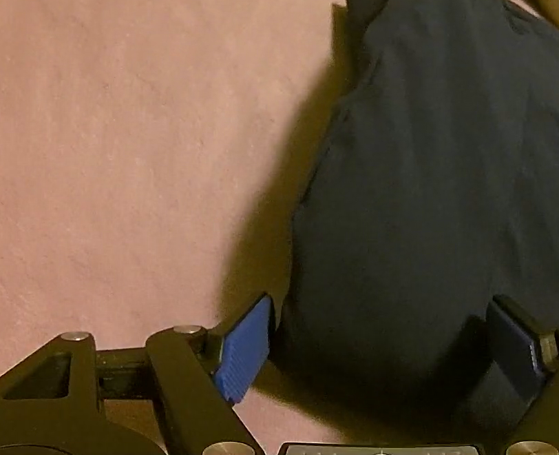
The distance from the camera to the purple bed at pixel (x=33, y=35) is 0.192 m.
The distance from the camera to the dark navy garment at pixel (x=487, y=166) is 0.168 m.
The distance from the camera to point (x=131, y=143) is 0.192 m.
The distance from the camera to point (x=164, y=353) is 0.097 m.
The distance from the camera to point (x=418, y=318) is 0.142 m.
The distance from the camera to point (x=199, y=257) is 0.182 m.
